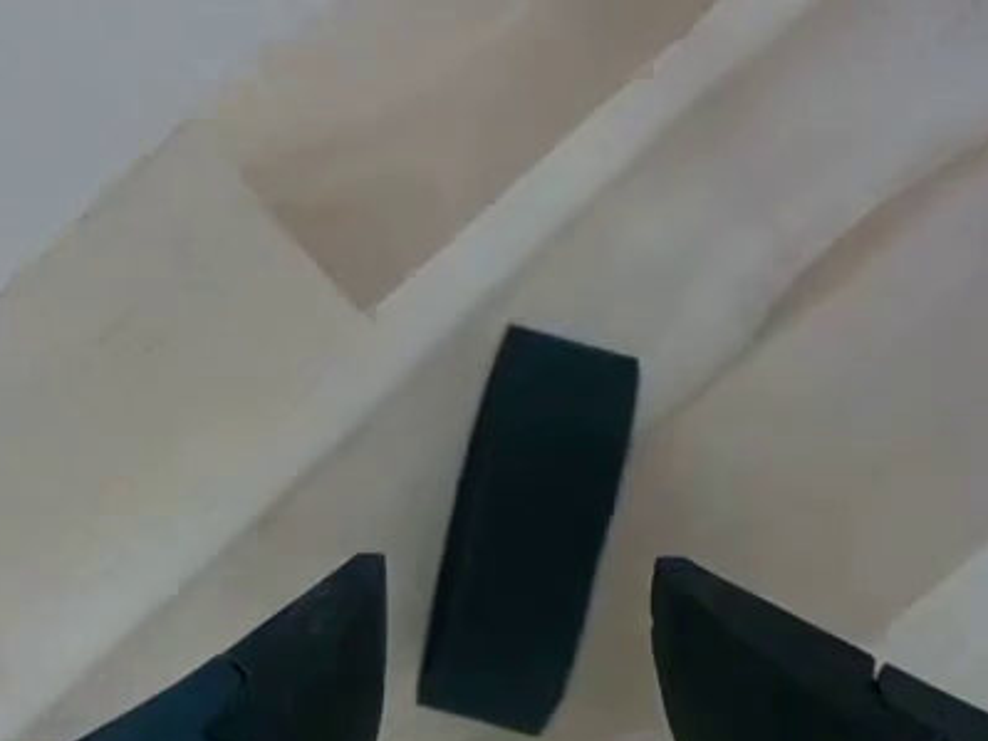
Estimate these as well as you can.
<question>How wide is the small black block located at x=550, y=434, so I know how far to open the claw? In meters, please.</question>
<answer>around 0.022 m</answer>
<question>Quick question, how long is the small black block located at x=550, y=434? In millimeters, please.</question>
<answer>around 57 mm</answer>
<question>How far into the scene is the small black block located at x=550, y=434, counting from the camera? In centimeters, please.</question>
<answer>around 11.6 cm</answer>
